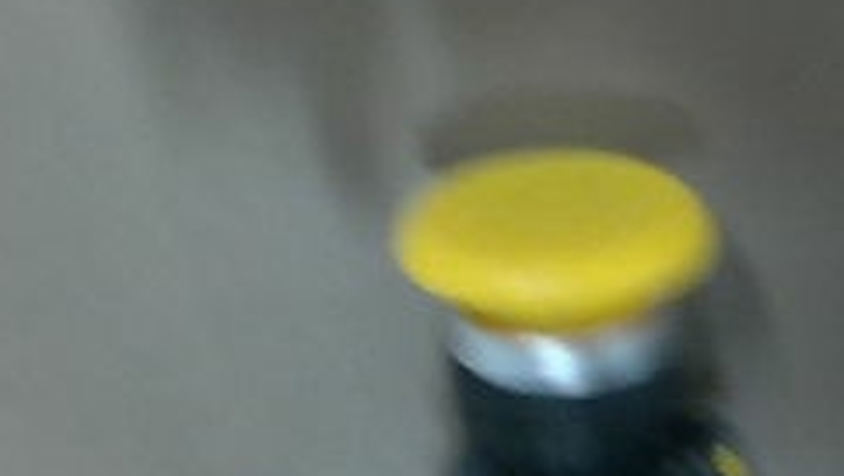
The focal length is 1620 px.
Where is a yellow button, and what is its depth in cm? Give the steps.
Pixel: (544, 243)
Endpoints: (397, 241), (719, 241)
Apparent span = 719 - 397 = 322 px
True span ≈ 4.0 cm
Distance from the camera = focal length · true span / apparent span = 1620 · 4.0 / 322 = 20.1 cm
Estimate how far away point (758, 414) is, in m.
0.23
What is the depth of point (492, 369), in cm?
19.7
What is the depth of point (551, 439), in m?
0.20
